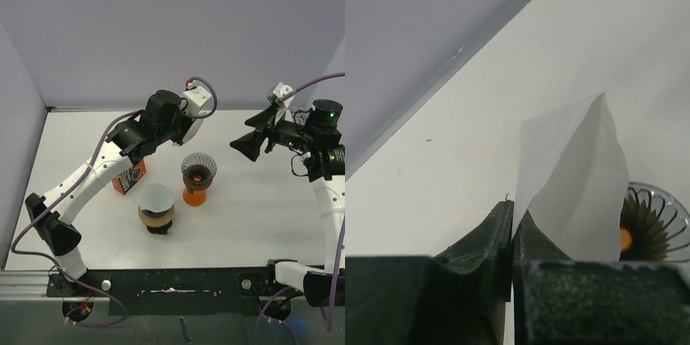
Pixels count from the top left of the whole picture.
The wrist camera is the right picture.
Between the surface at x=419, y=252 and the surface at x=439, y=101, how far is it? No need to be exact.
About 30 centimeters
I need to know which of the surface at x=507, y=252 and the surface at x=667, y=190 is farther from the camera.
The surface at x=667, y=190
What depth does the camera see the surface at x=452, y=175 at? No need to be exact.
About 53 centimeters
Camera distance of the surface at x=504, y=174? No need to be exact.
About 50 centimeters
